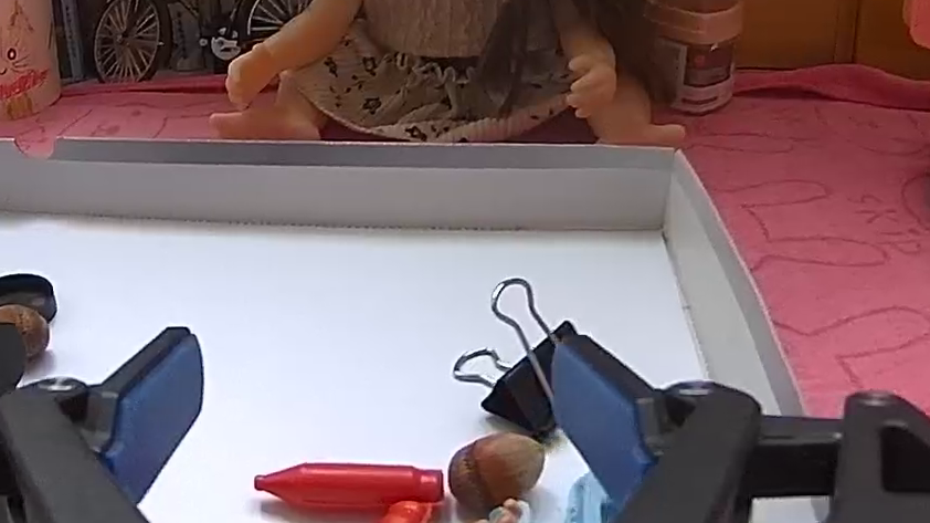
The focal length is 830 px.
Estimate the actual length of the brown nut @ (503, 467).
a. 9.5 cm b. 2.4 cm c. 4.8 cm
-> b
